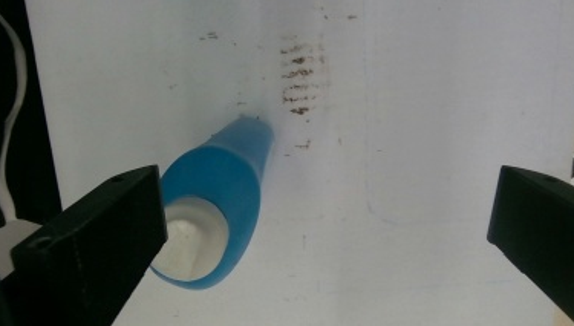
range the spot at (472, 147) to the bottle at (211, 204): 273 millimeters
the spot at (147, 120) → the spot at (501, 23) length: 335 millimeters
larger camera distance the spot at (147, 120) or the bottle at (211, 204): the spot at (147, 120)
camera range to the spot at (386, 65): 300 millimeters
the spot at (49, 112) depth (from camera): 314 millimeters
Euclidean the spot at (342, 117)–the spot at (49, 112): 274 millimeters
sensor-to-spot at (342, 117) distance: 310 millimeters
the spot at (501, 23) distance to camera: 291 millimeters
